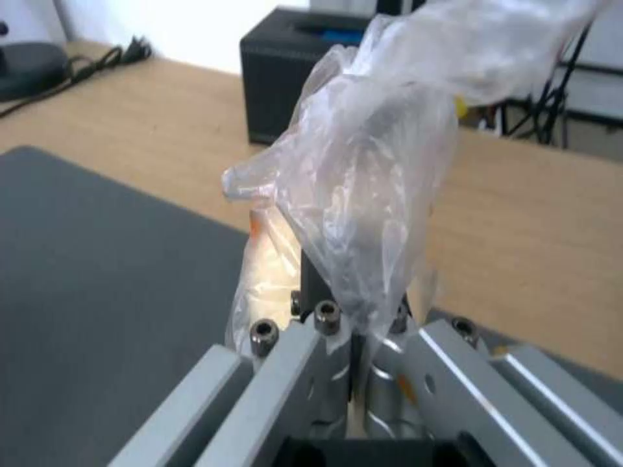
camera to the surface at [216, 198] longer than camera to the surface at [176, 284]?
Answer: yes
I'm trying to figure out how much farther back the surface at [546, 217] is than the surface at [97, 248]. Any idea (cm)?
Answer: around 4.5 cm
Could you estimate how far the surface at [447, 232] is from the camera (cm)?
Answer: around 32.2 cm
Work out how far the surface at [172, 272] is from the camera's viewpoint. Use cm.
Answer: around 28.2 cm
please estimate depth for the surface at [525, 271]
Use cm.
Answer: around 29.3 cm
